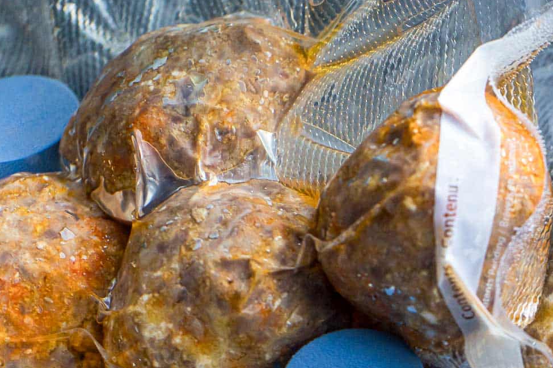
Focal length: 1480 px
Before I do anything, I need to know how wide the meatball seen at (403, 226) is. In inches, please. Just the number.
2.4
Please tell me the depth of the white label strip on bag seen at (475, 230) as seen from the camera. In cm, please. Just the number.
37.5
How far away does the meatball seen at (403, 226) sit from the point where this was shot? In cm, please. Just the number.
37.5
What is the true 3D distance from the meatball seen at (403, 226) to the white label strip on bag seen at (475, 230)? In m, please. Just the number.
0.018
